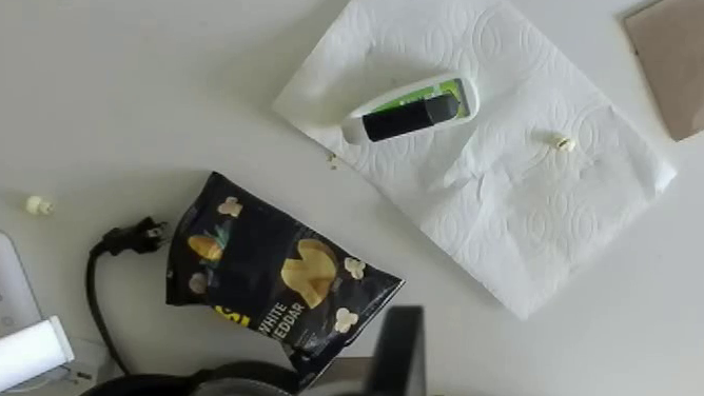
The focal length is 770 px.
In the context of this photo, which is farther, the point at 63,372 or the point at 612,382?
the point at 63,372

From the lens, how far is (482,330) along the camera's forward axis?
2.164 ft

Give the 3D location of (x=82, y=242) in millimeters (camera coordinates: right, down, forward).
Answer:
(-226, 40, 708)

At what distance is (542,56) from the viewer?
584 mm

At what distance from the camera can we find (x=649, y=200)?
0.598 meters

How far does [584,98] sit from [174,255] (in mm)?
343

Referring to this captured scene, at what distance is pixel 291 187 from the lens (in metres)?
0.657

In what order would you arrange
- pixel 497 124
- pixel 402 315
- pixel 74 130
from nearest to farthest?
pixel 402 315
pixel 497 124
pixel 74 130

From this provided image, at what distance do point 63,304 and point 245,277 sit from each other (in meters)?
0.199

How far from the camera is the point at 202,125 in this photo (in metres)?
0.657

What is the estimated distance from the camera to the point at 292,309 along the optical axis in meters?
0.623

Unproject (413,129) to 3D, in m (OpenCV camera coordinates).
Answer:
(0.046, -0.051, 0.574)

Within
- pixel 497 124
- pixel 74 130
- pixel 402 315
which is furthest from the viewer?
pixel 74 130

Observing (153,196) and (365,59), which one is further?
(153,196)

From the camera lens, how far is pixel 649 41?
1.853ft

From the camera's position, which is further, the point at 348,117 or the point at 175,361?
the point at 175,361

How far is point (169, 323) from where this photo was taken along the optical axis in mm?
714

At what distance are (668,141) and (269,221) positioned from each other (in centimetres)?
32.5

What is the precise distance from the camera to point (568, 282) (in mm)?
631

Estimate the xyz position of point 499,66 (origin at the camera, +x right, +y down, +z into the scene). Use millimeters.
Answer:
(113, -101, 592)

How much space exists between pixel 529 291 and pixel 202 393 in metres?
0.284

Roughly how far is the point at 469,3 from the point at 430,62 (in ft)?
0.173

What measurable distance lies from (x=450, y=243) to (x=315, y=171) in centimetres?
12.5
